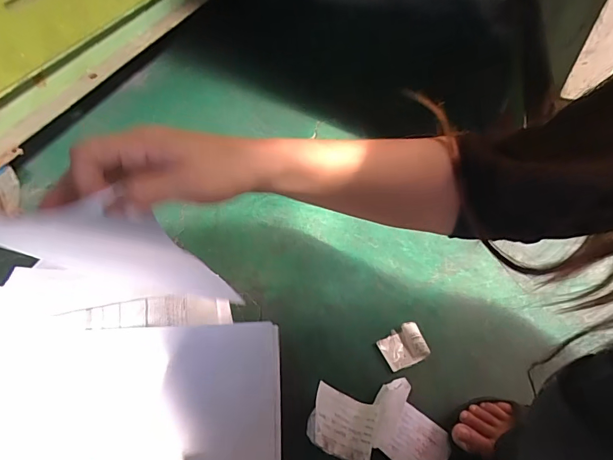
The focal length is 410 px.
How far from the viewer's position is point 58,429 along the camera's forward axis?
49.8 cm

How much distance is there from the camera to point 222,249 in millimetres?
649

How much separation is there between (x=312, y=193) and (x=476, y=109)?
142.8 cm

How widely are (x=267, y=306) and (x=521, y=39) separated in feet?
3.975

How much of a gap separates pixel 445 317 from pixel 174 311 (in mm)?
397

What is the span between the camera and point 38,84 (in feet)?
2.284

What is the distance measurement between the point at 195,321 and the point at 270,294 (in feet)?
0.373

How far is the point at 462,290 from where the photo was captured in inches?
25.31

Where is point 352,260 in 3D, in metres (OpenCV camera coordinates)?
(0.077, 0.051, 0.675)

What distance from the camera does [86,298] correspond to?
0.602 metres

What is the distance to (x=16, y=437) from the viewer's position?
1.626 feet

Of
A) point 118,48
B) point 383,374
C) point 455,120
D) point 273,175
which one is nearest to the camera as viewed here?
point 273,175

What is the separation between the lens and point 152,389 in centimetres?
51.4

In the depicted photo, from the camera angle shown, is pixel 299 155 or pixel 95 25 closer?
pixel 299 155

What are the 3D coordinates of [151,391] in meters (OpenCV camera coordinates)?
(-0.195, 0.203, 0.512)

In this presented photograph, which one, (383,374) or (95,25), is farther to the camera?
(95,25)

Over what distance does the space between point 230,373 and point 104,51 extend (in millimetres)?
656

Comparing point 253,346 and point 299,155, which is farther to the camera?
point 253,346

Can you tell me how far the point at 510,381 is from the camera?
1.754 ft

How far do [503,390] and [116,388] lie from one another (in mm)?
498

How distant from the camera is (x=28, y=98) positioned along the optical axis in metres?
0.689

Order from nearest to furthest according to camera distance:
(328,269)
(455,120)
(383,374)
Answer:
(383,374) → (328,269) → (455,120)

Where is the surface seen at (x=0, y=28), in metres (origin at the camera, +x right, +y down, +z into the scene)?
(-0.427, -0.281, 0.570)
